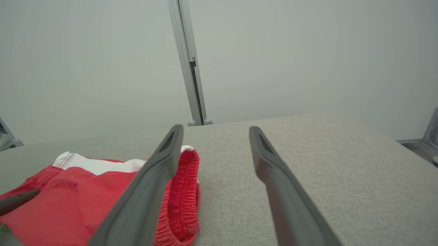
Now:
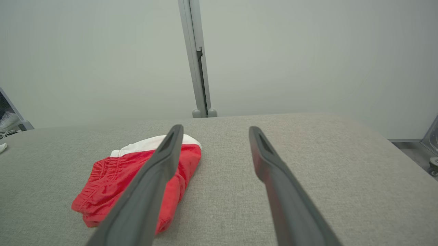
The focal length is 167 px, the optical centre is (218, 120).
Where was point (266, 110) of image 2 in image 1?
[262, 117]
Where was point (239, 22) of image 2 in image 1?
[230, 32]
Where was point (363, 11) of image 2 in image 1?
[348, 16]
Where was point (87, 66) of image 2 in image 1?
[81, 81]
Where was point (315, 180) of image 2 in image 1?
[318, 178]
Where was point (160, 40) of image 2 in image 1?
[154, 52]
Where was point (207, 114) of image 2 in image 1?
[203, 124]
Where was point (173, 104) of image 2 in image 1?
[168, 116]
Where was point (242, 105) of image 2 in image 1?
[238, 113]
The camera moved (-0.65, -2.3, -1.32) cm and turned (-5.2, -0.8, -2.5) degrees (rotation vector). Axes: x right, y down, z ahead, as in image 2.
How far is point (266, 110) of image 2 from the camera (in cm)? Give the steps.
Same point in image 1: (262, 117)
Lens distortion: small
Without the rotation = (262, 117) rotated by (5.2, 0.8, 2.5) degrees = (265, 104)
Parallax in y = 104 − 110 = -6 px, too small to triangulate
Depth ≈ 71.1 cm
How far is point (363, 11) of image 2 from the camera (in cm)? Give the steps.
Same point in image 1: (348, 16)
Lens distortion: too large to triangulate
Depth ≈ 49.4 cm
